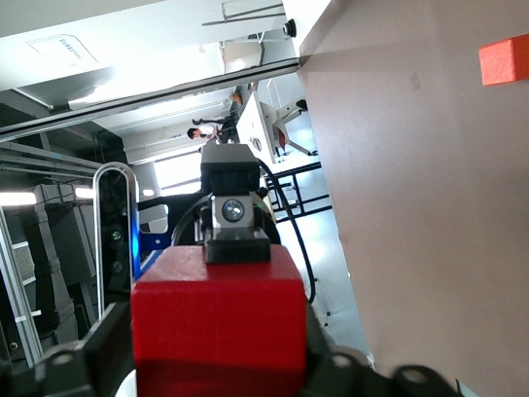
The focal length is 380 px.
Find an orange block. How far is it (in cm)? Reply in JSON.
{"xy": [513, 55], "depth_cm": 42.2}
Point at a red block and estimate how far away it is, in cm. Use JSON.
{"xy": [218, 329], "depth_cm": 11.6}
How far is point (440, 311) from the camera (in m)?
0.810
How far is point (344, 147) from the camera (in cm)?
113.3
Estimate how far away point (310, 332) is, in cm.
12.9
